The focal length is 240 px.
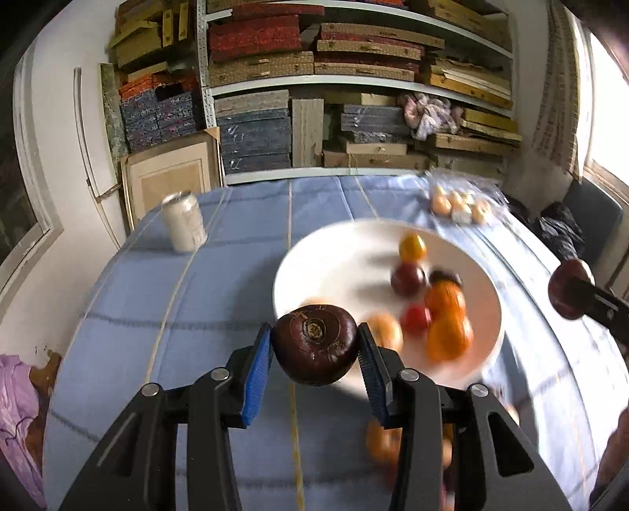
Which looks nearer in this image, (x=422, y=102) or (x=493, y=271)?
(x=493, y=271)

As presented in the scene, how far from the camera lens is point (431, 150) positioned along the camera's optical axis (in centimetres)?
115.8

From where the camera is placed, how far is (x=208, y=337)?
238 millimetres

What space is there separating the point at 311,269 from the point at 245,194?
0.320 m

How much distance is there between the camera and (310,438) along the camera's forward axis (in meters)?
0.161

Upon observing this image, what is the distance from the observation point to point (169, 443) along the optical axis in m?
0.050

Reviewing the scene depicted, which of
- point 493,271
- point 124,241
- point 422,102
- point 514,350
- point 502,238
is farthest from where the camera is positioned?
point 124,241

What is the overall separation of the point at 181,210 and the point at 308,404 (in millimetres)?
310

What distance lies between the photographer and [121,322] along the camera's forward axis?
239 mm

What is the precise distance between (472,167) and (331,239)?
1.385 meters

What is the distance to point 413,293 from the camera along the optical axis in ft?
0.820

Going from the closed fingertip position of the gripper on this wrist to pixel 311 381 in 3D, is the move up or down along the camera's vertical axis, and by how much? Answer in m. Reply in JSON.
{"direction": "down", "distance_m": 0.018}

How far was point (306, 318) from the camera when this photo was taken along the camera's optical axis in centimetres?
11.6

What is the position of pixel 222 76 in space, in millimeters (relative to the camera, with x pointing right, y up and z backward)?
(-465, 950, -850)

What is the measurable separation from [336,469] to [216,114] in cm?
140.9

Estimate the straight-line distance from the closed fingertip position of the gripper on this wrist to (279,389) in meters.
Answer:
0.105

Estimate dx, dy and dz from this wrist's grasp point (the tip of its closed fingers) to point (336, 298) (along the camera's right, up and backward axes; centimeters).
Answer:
(2.3, 0.0, -14.1)

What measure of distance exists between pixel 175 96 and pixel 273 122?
0.621m

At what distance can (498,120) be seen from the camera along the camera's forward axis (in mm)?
966

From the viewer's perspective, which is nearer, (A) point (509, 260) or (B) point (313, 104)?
(A) point (509, 260)

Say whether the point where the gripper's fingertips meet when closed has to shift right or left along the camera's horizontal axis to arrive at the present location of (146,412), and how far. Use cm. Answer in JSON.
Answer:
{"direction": "left", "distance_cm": 5.2}

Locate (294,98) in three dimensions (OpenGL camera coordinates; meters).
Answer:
(-0.112, 0.883, -1.039)

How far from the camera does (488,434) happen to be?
0.042 meters

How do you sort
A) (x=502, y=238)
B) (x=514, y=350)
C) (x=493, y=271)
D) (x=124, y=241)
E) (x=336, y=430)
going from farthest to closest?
(x=124, y=241) > (x=502, y=238) > (x=493, y=271) > (x=514, y=350) > (x=336, y=430)

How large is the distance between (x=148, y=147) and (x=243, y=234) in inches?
49.66

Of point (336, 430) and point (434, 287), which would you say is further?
point (434, 287)

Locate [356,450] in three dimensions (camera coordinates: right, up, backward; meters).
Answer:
(0.032, -0.146, -0.152)
